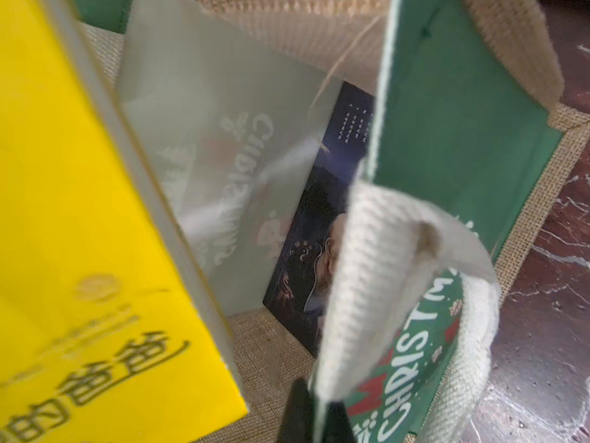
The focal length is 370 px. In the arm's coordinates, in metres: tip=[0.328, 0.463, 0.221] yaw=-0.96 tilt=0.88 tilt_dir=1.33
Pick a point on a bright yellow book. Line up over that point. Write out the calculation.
Bright yellow book: pixel (14, 341)
Where the gripper would land: (500, 305)
Gap right in the picture ≈ -0.035 m
Gap up in the picture ≈ 0.017 m (measured in the arm's xy plane; from this camera angle, the point appears below the landing spot)
Picture right, in the arm's axes = (cos(yaw), sin(yaw)) = (cos(-0.96), sin(-0.96)) = (0.574, -0.819)
Picture up, in the arm's axes = (-sin(yaw), cos(yaw)) = (0.819, 0.574)
Move = gap right × picture right + gap up × picture up = -0.035 × (0.574, -0.819) + 0.017 × (0.819, 0.574) = (-0.006, 0.038) m
New position = tip + move = (0.328, 0.463) + (-0.006, 0.038) = (0.322, 0.501) m
Length of the move = √((-0.006)² + 0.038²) = 0.038 m
Lined up to begin with (within 0.02 m)? 0.038 ≥ 0.02, so no
